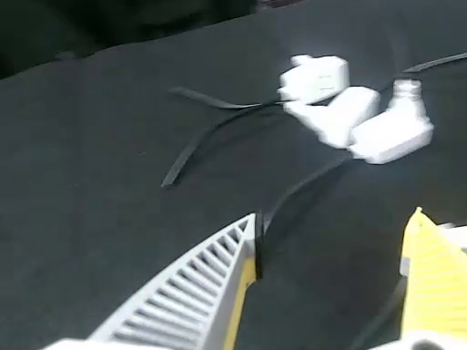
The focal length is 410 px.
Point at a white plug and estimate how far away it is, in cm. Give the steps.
Position in the image: (399, 131)
Edge pixels: (380, 114), (419, 148)
Size in pixels = √((419 - 380)² + (148 - 114)²) = 52 px
Real size ≈ 4.0 cm
Depth = focal length · real size / size in pixels = 410 · 4.0 / 52 = 31.5 cm
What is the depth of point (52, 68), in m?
0.42
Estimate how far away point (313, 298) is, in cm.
24.7
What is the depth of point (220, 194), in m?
0.30
